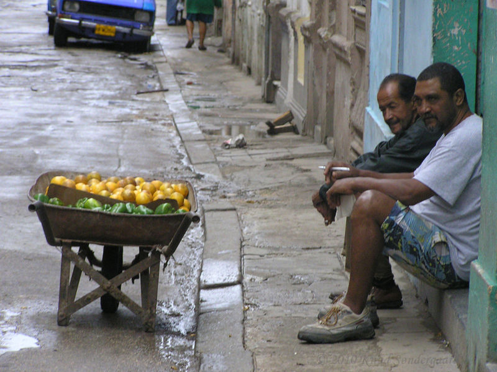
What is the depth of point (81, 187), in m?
9.359
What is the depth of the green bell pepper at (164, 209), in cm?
839.8
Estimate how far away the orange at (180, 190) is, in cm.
950.0
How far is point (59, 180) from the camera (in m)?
9.453
